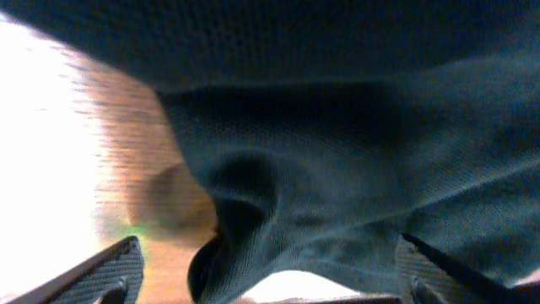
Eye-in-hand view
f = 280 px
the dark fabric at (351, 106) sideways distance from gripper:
right: 2.0 centimetres
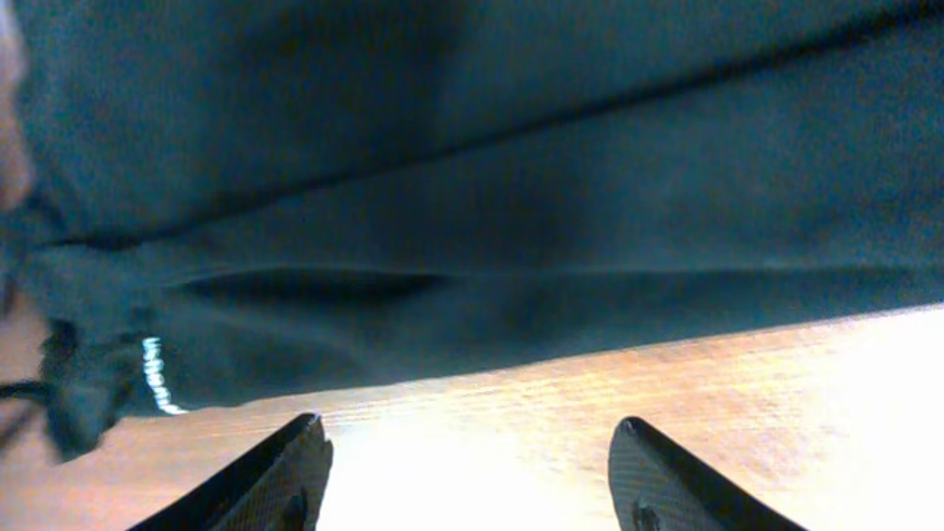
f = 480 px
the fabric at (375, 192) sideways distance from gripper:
left: 4.2 centimetres
